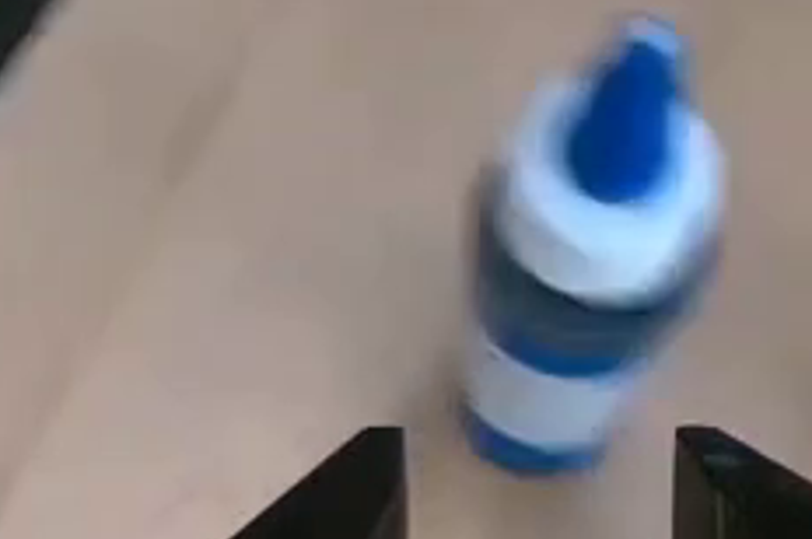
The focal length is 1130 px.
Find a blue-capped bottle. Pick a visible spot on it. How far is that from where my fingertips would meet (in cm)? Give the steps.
Where the fingertips would meet: at (552, 470), depth ≈ 10.9 cm
Blue-capped bottle: at (607, 183), depth ≈ 13.8 cm
Ahead = object depth − fingertip depth = 13.8 − 10.9 = 2.9 cm
Right of the fingertips ≈ 1.0 cm
Down from the fingertips ≈ -3.0 cm
Total distance = √(ahead² + right² + down²) = √(2.9² + 1.0² + (-3.0)²) = 4.3 cm
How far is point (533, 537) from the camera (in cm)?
21.6
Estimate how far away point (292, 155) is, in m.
0.249
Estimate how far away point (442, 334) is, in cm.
23.3
